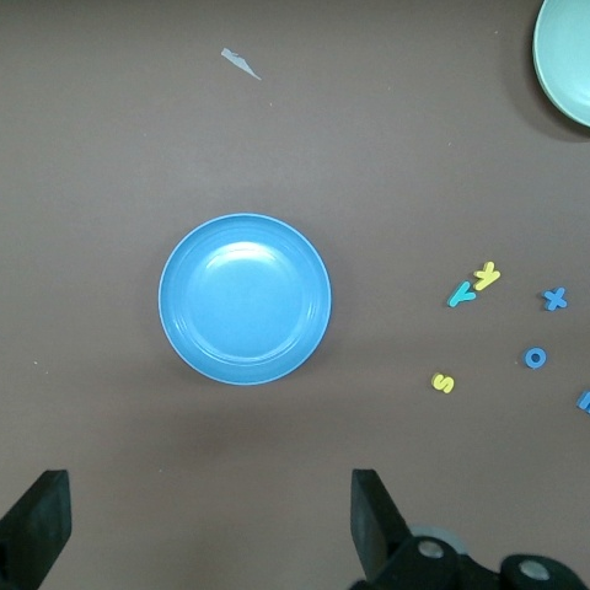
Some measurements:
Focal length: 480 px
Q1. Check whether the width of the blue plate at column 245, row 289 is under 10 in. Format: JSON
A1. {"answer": true}

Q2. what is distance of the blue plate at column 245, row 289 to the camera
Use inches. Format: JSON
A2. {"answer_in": 22.2}

